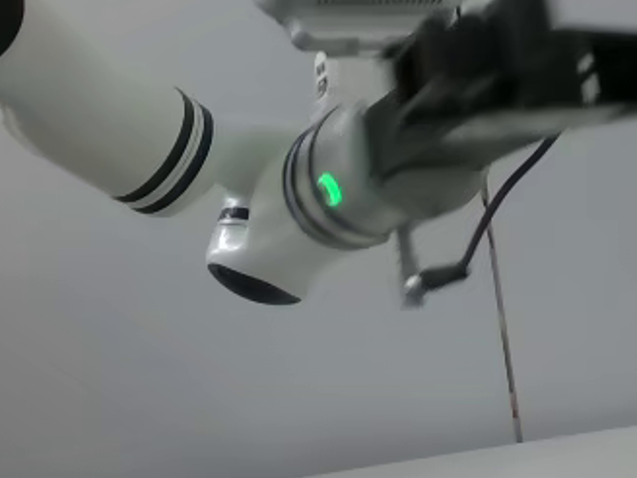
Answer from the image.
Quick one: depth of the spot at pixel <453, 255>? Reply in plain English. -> 83.4 cm or so.
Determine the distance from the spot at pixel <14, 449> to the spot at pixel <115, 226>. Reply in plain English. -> Roughly 17.0 cm.
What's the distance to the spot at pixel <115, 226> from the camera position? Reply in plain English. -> I'd say 83.3 cm.
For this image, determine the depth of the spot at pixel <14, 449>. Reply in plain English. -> It's 84.9 cm away.
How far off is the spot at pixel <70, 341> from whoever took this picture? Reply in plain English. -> 84.2 cm or so.
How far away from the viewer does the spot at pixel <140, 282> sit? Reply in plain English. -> 83.7 cm, roughly.
